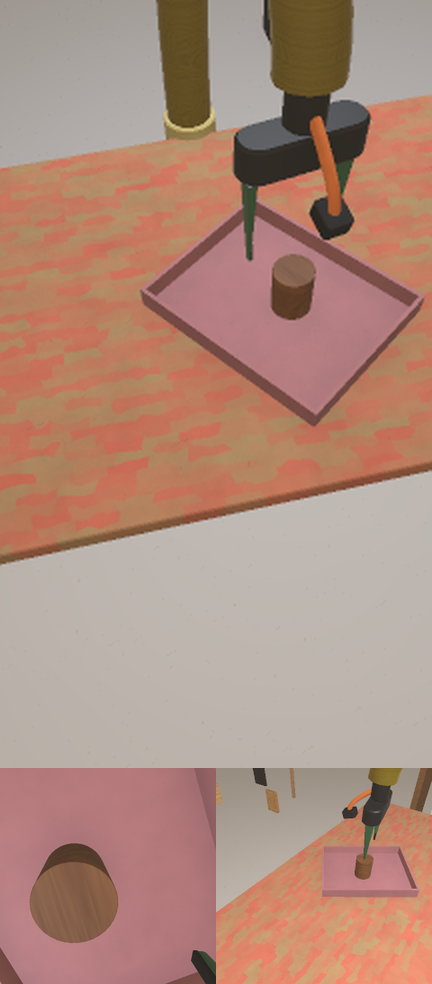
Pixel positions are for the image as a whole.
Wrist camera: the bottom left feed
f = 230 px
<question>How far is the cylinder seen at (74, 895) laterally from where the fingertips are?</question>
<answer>Maybe 0.7 centimeters to the left.</answer>
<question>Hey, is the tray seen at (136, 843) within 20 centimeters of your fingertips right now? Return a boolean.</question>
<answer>True</answer>
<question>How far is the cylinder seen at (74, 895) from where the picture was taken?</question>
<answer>14.8 centimeters, roughly.</answer>
